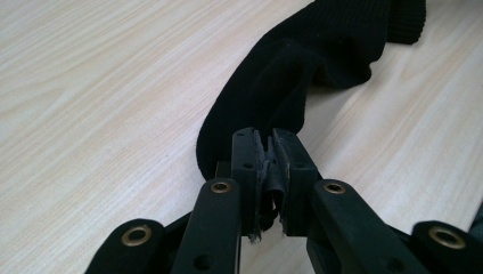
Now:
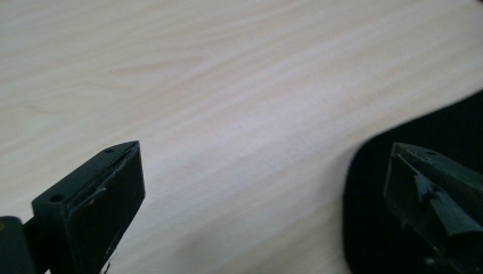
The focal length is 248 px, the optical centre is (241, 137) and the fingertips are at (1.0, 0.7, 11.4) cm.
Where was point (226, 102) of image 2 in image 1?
[93, 128]
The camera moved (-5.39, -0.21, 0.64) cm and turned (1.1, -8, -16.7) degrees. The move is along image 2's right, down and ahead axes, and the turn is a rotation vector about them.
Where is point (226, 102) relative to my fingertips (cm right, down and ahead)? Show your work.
Match in image 1: (93, 128)
Lens distortion: small
Without the rotation = (93, 128) rotated by (-1.1, 8, 16.7) degrees = (144, 99)
Shift in x = 144 - 226 = -82 px
Pixels from centre = 144 - 241 = -97 px
Depth = (focal length · move right - pixels from centre · move ahead) / shift = (248 · (-5.39) - (-97) · 0.64) / (-82) = (-1336.72 - (-62.08)) / (-82) = -1274.64 / (-82) = 15.5 cm
Right of the camera = (x - centre x) · depth / focal length = (226 - 241) · 15.5 / 248 = -0.9 cm
Down from the camera = (y - centre y) · depth / focal length = (102 - 137) · 15.5 / 248 = -2.2 cm
Offset = (right, down, depth) - fingertips = (-0.9, -2.2, 15.5) - (1.0, 0.7, 11.4) = (-1.9, -2.9, 4.1) cm
Between the fingers? no
